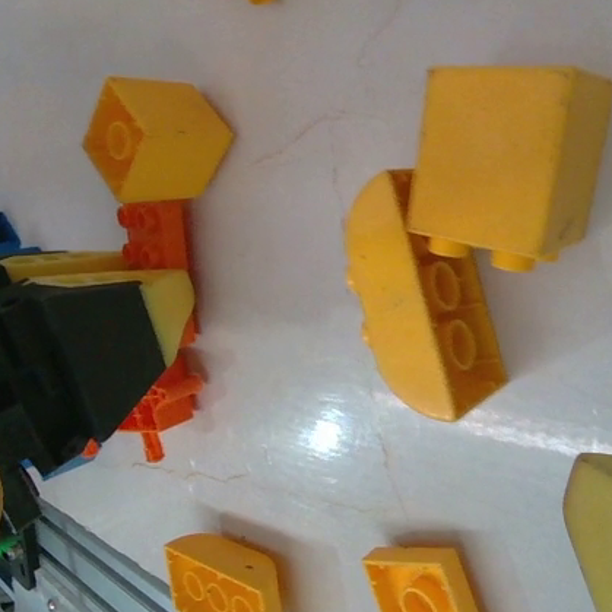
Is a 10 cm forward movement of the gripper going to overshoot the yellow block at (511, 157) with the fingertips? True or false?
true
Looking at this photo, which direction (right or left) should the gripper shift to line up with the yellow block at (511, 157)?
right
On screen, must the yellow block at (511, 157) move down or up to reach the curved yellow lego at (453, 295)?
down
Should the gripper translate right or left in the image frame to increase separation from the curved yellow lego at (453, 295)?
left
